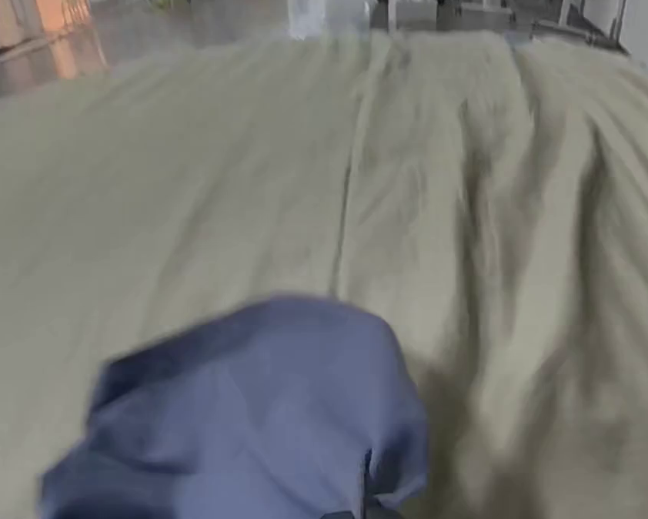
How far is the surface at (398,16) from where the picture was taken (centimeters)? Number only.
270.5
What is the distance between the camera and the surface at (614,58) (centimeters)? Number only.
58.5
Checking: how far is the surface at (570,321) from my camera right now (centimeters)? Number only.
21.2
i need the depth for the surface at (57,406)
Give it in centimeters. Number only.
21.0
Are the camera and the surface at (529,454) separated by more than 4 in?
yep
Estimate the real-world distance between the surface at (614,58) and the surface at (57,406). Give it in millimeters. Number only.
849
